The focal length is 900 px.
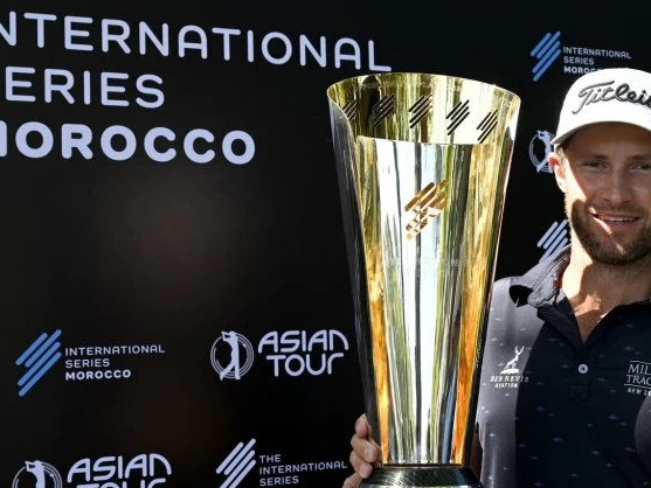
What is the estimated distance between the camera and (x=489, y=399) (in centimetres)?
143

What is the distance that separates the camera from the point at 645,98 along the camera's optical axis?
1.35 metres

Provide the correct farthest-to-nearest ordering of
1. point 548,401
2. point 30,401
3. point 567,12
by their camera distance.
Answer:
point 567,12 > point 30,401 > point 548,401

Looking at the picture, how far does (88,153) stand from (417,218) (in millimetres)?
1303

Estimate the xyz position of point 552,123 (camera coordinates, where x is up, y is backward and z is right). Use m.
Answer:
(0.35, -2.54, 0.65)

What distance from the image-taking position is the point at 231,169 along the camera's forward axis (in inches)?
89.4

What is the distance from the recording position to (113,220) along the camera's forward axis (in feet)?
7.16

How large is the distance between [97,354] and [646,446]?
132cm

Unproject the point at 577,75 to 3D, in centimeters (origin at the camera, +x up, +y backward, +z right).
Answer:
(49, -256, 73)

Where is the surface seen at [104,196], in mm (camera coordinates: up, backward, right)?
(111, -2183, -518)

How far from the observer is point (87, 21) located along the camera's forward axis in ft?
7.21

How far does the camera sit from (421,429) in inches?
42.8

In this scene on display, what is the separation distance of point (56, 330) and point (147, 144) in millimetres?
491

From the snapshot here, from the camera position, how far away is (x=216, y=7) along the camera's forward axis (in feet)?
7.51

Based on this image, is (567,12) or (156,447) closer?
(156,447)

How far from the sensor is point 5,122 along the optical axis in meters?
2.14

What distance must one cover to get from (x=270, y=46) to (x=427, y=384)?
1.42 m

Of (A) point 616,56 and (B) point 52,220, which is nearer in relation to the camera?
(B) point 52,220

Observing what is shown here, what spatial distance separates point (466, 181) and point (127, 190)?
1.29 meters

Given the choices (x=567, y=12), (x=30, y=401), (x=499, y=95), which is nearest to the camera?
(x=499, y=95)

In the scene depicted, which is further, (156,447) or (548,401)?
(156,447)

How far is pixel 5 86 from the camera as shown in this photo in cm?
214

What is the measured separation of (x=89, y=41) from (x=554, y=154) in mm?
1211
